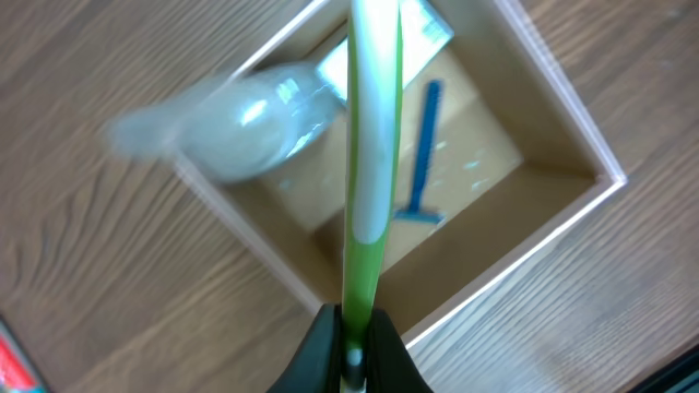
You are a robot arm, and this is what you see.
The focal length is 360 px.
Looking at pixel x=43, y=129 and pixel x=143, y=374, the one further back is pixel x=143, y=374.
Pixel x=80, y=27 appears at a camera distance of 26 cm.
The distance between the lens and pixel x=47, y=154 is 28 cm.
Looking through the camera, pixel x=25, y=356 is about 32 cm away.
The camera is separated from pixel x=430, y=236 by 31 cm.
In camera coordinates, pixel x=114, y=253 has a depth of 30 cm.
